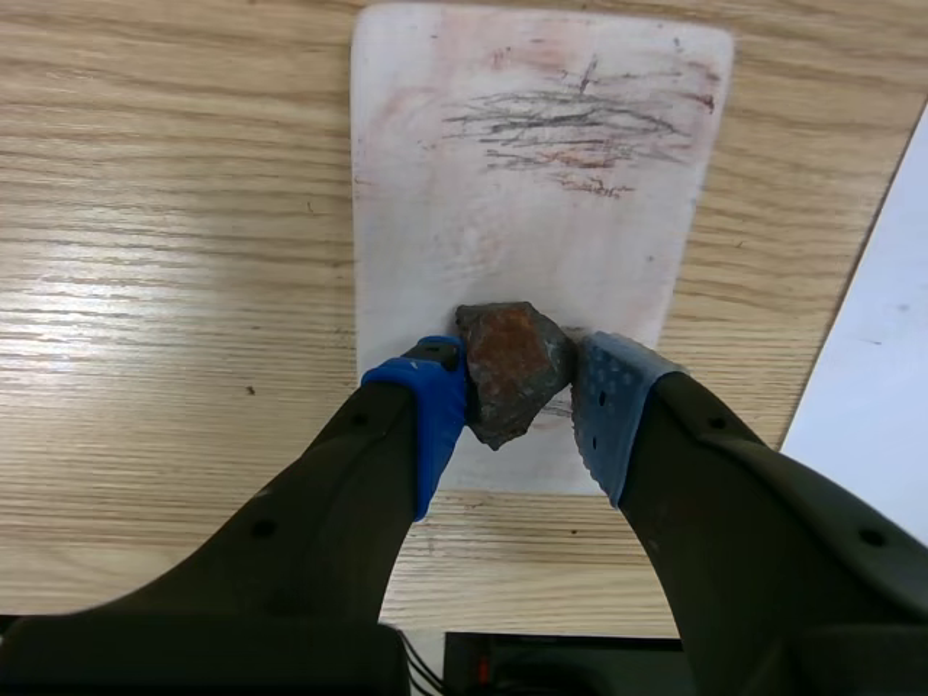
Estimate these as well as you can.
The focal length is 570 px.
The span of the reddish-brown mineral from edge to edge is 0.9 inches.
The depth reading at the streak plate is 4.0 inches.
